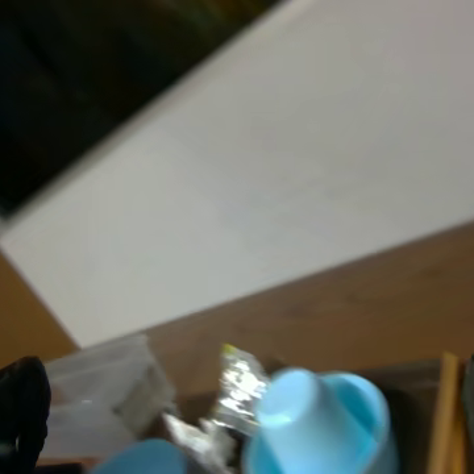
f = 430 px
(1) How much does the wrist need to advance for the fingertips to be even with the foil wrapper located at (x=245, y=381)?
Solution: 28.7 cm
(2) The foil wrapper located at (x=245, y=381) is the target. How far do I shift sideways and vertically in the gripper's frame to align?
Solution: left 0.3 cm, down 26.8 cm
